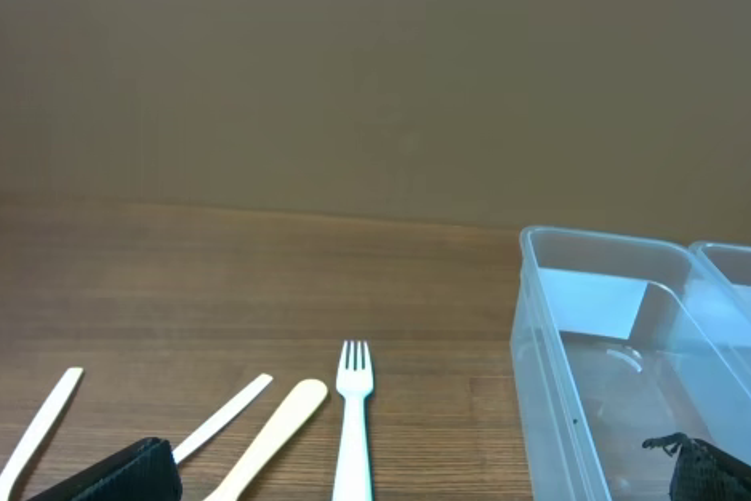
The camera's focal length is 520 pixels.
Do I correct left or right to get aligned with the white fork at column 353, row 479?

left

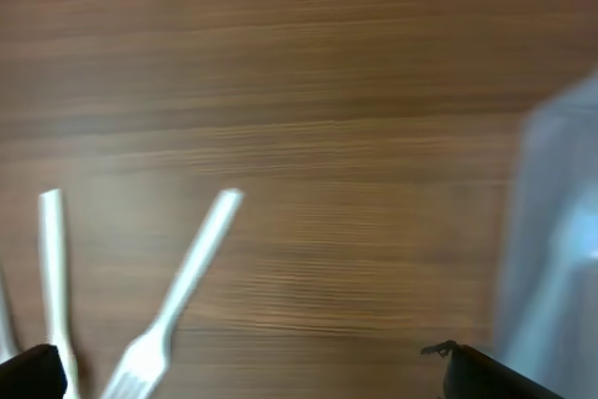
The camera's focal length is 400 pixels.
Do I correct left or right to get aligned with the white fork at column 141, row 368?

left

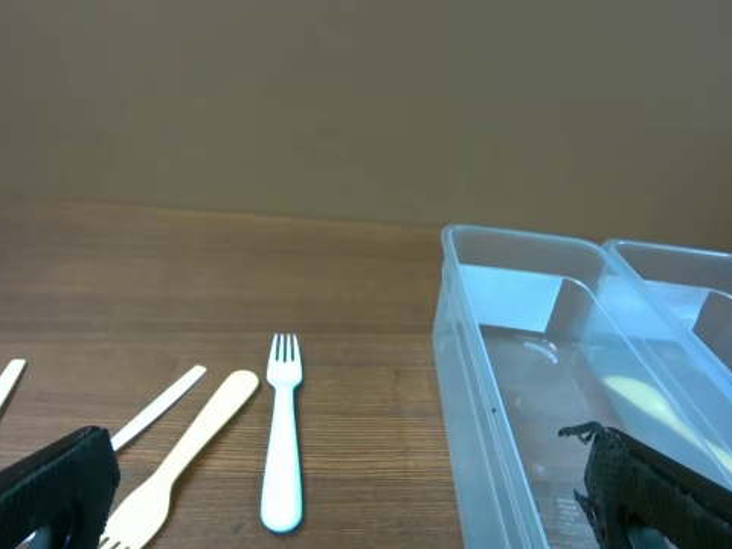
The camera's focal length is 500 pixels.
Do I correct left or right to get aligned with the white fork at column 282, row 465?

left

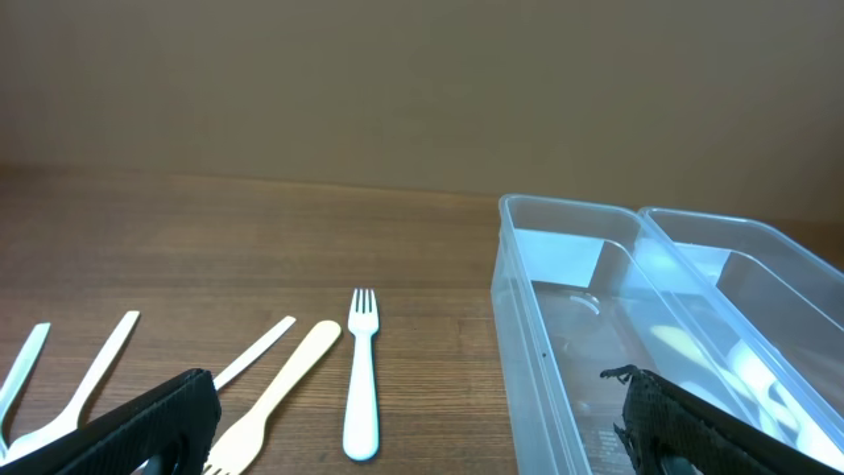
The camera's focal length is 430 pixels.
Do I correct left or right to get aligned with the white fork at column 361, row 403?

left

